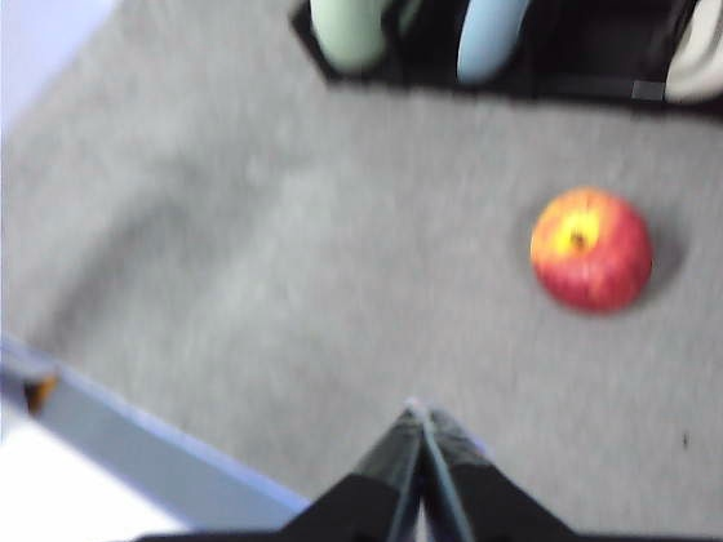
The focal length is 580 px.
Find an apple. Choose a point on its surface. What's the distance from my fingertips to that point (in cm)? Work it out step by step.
Where the fingertips would meet: at (422, 420), depth: about 13.4 cm
Apple: at (589, 239), depth: about 33.3 cm
Ahead = object depth - fingertip depth = 33.3 - 13.4 = 19.9 cm
Right of the fingertips: about 9.5 cm
Down from the fingertips: about -6.5 cm
Total distance = sqrt(ahead^2 + right^2 + down^2) = sqrt(19.9^2 + 9.5^2 + (-6.5)^2) = 23.0 cm
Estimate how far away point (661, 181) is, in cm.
40.2
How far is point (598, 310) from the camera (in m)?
0.349
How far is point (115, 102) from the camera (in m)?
0.697
